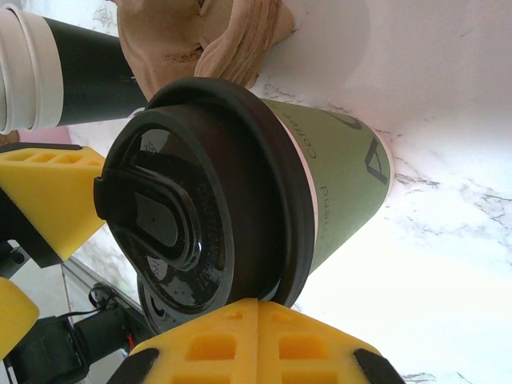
* **lateral gap to the lid at (200, 216) (centimetres; count right as positive):** -1.6
* **estimated depth of the lid at (200, 216) (centimetres):** 8.6
